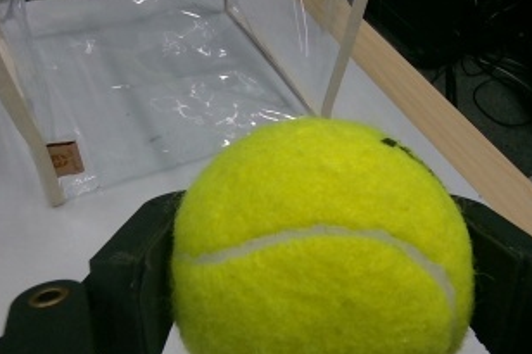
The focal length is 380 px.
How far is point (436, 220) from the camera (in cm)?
6.6
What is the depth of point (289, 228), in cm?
6.2
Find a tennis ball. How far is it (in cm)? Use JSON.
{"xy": [322, 268], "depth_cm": 6.0}
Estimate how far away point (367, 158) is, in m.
0.068
